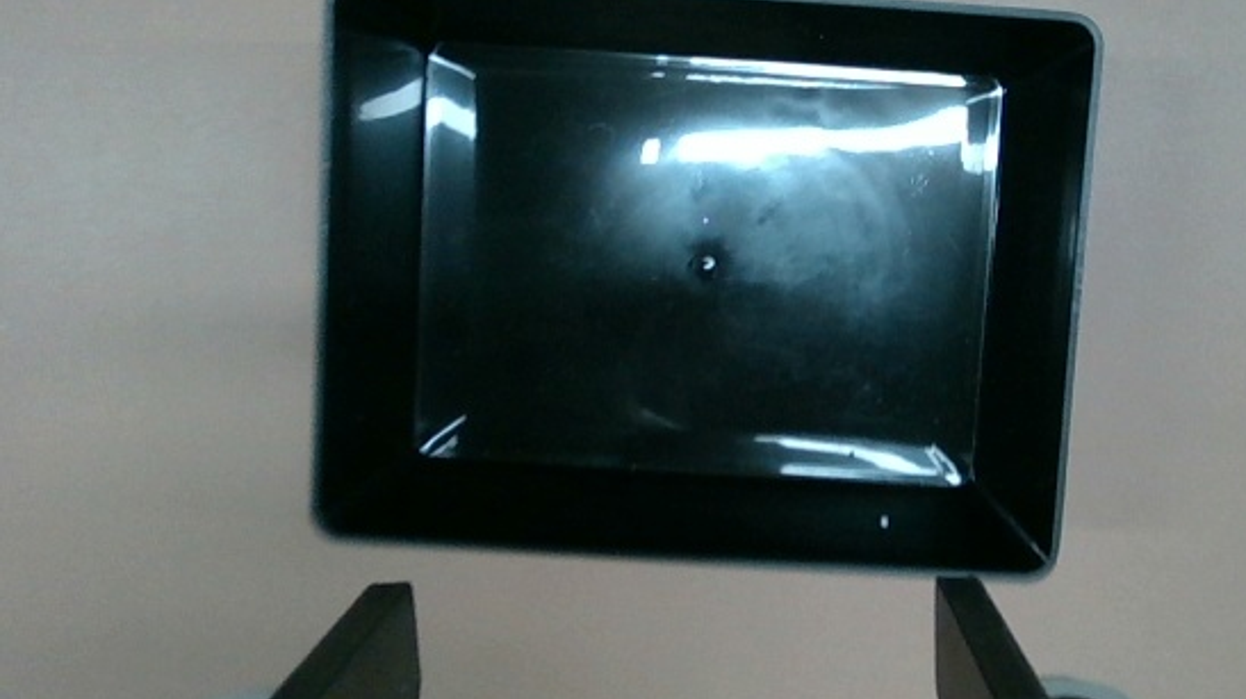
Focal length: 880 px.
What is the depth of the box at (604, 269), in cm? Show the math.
Real size ≈ 32.6 cm
Endpoints: (323, 253), (1078, 298)
Apparent size = √((1078 − 323)² + (298 − 253)²) = 756 px
Depth = focal length × real size / apparent size = 880 × 32.6 / 756 = 37.9 cm
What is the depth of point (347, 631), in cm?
13.0
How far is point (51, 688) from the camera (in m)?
0.484
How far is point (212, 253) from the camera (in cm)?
46.6
